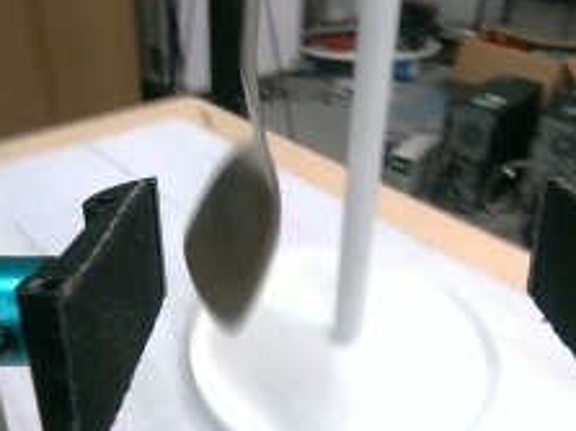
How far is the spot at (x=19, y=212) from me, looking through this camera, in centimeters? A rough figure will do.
roughly 52 centimeters

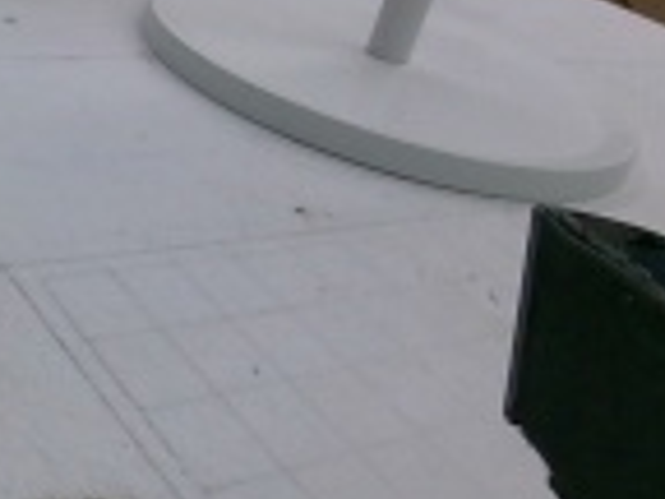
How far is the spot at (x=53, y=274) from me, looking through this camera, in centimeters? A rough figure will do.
roughly 24 centimeters

